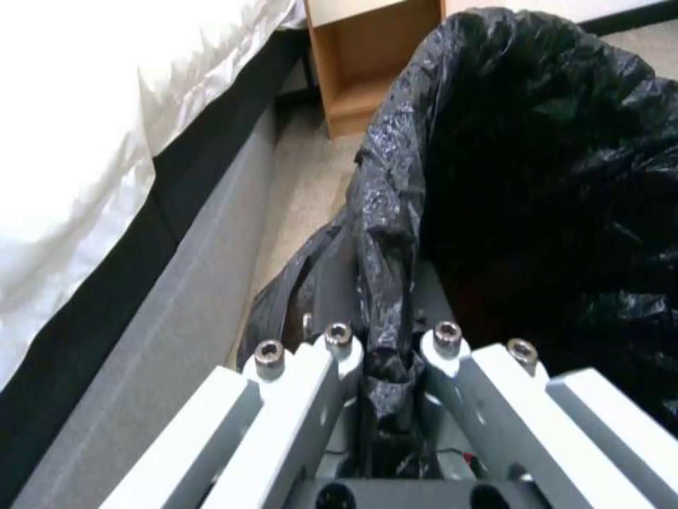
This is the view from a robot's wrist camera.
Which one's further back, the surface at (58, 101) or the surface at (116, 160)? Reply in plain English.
Of the surface at (58, 101) and the surface at (116, 160), the one with the larger depth is the surface at (116, 160).
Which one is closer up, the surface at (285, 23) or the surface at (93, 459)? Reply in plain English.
Looking at the surface at (285, 23) and the surface at (93, 459), the camera sits closer to the surface at (93, 459).
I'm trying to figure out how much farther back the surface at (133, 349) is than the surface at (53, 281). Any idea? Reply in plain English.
The front-to-back separation from the surface at (53, 281) back to the surface at (133, 349) is 4.4 inches.
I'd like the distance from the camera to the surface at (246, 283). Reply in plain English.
From where the picture was taken, the surface at (246, 283) is about 29.4 inches away.
